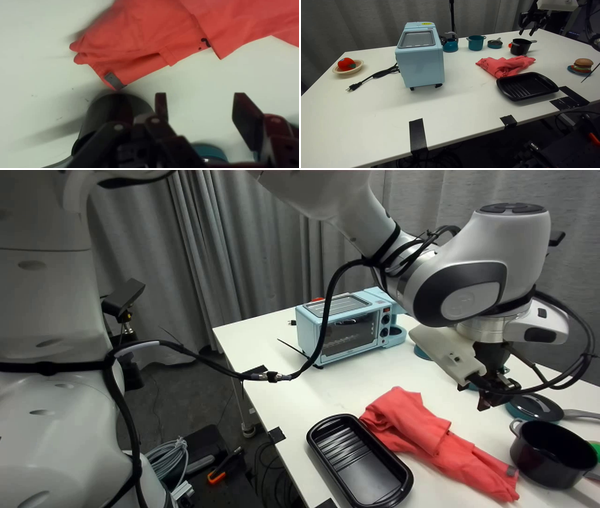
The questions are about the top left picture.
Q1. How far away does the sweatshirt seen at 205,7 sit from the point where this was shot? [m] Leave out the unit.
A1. 0.264

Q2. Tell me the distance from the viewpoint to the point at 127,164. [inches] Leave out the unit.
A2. 4.7

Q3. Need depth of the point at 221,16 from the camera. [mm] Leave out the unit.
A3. 293

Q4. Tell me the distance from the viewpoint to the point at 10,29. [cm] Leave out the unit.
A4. 30.7

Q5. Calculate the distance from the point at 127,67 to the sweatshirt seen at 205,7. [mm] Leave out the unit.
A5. 126

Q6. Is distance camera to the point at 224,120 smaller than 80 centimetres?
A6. Yes.

